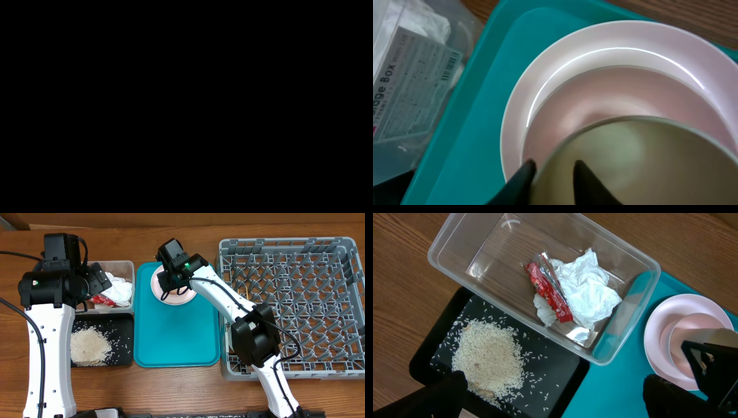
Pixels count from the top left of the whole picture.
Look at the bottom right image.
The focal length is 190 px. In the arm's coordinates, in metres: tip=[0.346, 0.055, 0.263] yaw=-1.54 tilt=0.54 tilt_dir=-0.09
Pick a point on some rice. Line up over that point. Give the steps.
Rice: at (489, 353)
Where the gripper would land: (544, 344)
Offset right in the picture ≈ -0.106 m
Offset up in the picture ≈ -0.018 m
Picture right, in the arm's axes = (cos(yaw), sin(yaw)) = (cos(-1.54), sin(-1.54)) = (0.031, -1.000)
Picture up, in the arm's axes = (-sin(yaw), cos(yaw)) = (1.000, 0.031)
Move = offset right × picture right + offset up × picture up = -0.106 × (0.031, -1.000) + (-0.018) × (1.000, 0.031) = (-0.021, 0.105) m
New position = tip + move = (0.346, 0.055) + (-0.021, 0.105) = (0.325, 0.160) m
Length of the move = √((-0.021)² + 0.105²) = 0.107 m
Lined up before the move (within 0.02 m)? 0.107 ≥ 0.02, so no
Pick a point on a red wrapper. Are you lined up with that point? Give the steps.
Red wrapper: at (546, 287)
Where the gripper would land: (544, 344)
Offset right in the picture ≈ 0.000 m
Offset up in the picture ≈ 0.101 m
Picture right, in the arm's axes = (cos(yaw), sin(yaw)) = (cos(-1.54), sin(-1.54)) = (0.031, -1.000)
Picture up, in the arm's axes = (-sin(yaw), cos(yaw)) = (1.000, 0.031)
Move = offset right × picture right + offset up × picture up = 0.000 × (0.031, -1.000) + 0.101 × (1.000, 0.031) = (0.101, 0.003) m
New position = tip + move = (0.346, 0.055) + (0.101, 0.003) = (0.447, 0.058) m
Length of the move = √(0.101² + 0.003²) = 0.101 m
Lined up (within 0.02 m)? 0.101 ≥ 0.02, so no
